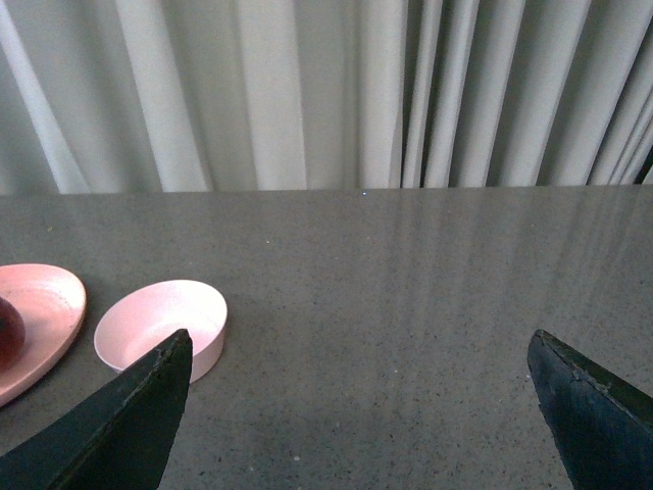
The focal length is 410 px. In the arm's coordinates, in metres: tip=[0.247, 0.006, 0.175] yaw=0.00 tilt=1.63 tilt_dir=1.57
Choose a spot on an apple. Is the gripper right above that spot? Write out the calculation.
Apple: at (12, 326)
Going straight down, the gripper lands: below the image
Gap right in the image ≈ -0.312 m
Gap up in the image ≈ 0.229 m
Image right, in the arm's axes = (cos(yaw), sin(yaw)) = (cos(0.00), sin(0.00)) = (1.000, 0.000)
Image up, in the arm's axes = (-sin(yaw), cos(yaw)) = (0.000, 1.000)
Move = gap right × image right + gap up × image up = -0.312 × (1.000, 0.000) + 0.229 × (0.000, 1.000) = (-0.312, 0.229) m
New position = tip + move = (0.247, 0.006) + (-0.312, 0.229) = (-0.065, 0.235) m
Distance to move = √((-0.312)² + 0.229²) = 0.387 m
Lined up (within 0.02 m)? 0.387 ≥ 0.02, so no
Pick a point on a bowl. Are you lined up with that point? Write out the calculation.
Bowl: at (150, 313)
Going straight down, the gripper lands: below the image
Gap right in the image ≈ -0.203 m
Gap up in the image ≈ 0.276 m
Image right, in the arm's axes = (cos(yaw), sin(yaw)) = (cos(0.00), sin(0.00)) = (1.000, 0.000)
Image up, in the arm's axes = (-sin(yaw), cos(yaw)) = (0.000, 1.000)
Move = gap right × image right + gap up × image up = -0.203 × (1.000, 0.000) + 0.276 × (0.000, 1.000) = (-0.203, 0.276) m
New position = tip + move = (0.247, 0.006) + (-0.203, 0.276) = (0.044, 0.282) m
Distance to move = √((-0.203)² + 0.276²) = 0.343 m
Lined up (within 0.02 m)? 0.343 ≥ 0.02, so no
